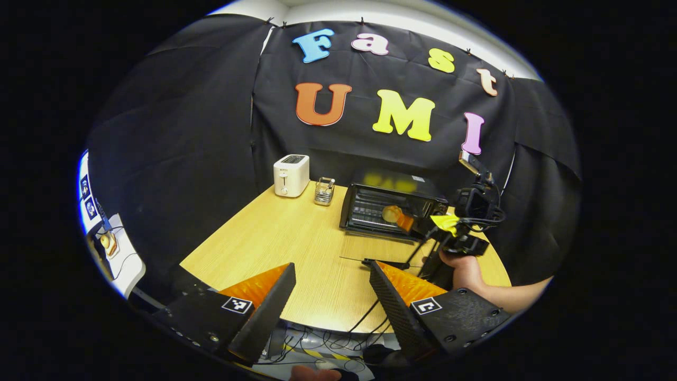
pixel of the white toaster:
column 291, row 175
oven pixel:
column 370, row 185
